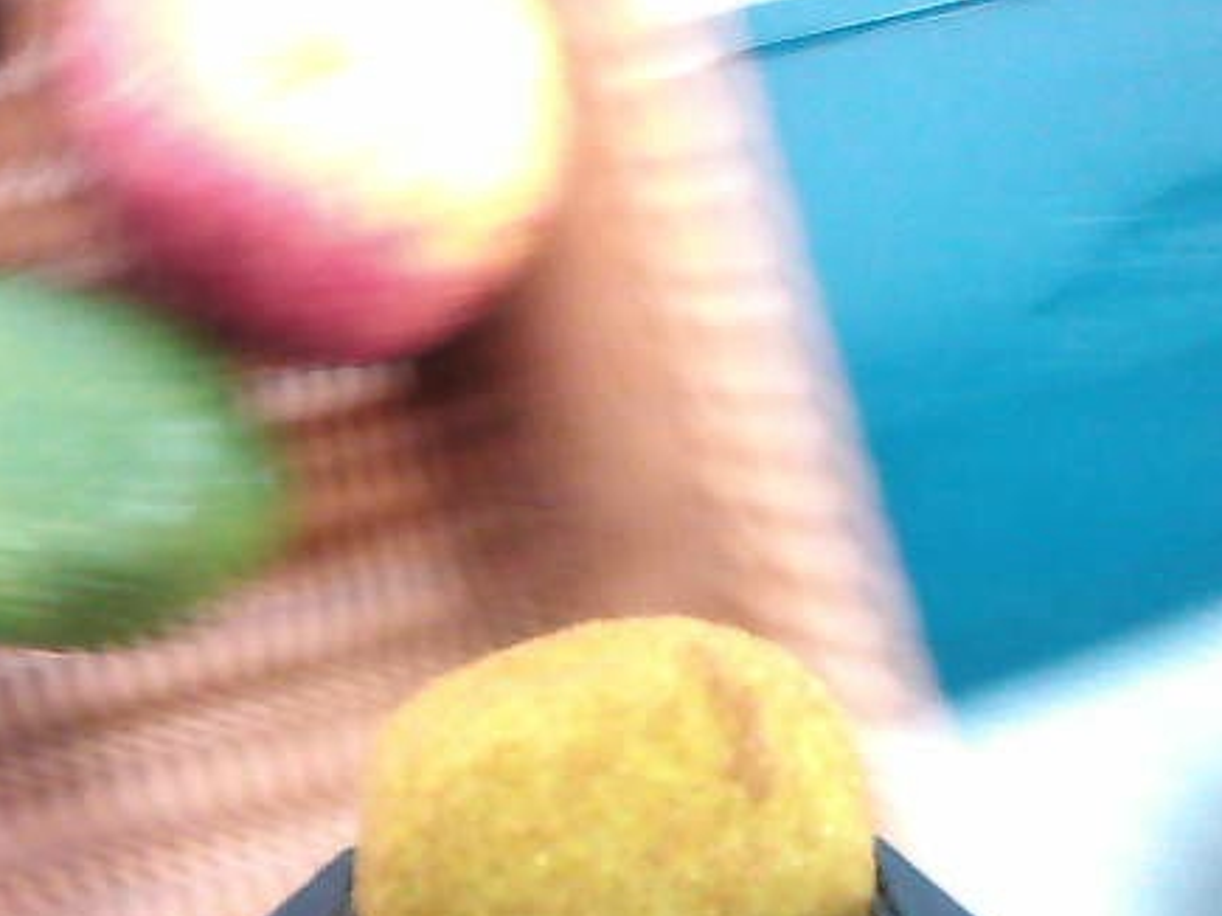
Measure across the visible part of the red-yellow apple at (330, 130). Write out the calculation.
Real size ≈ 7.3 cm
Edge pixels: (74, 130), (568, 130)
Size in the image = 568 - 74 = 494 px
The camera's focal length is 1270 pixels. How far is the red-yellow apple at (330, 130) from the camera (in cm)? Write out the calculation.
Depth = focal length * real size / size in the image = 1270 * 7.3 / 494 = 18.8 cm
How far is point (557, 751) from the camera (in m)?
0.10
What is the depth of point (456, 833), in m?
0.10
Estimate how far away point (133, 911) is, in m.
0.22
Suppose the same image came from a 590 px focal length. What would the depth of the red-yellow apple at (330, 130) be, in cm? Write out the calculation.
Depth = focal length * real size / size in the image = 590 * 7.3 / 494 = 8.7 cm
